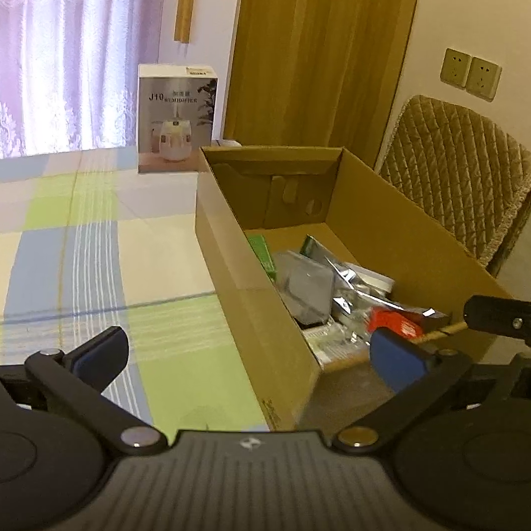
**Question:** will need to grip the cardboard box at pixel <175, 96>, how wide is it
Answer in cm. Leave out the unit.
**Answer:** 13.1

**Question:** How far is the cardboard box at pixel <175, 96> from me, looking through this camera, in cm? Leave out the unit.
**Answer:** 58.2

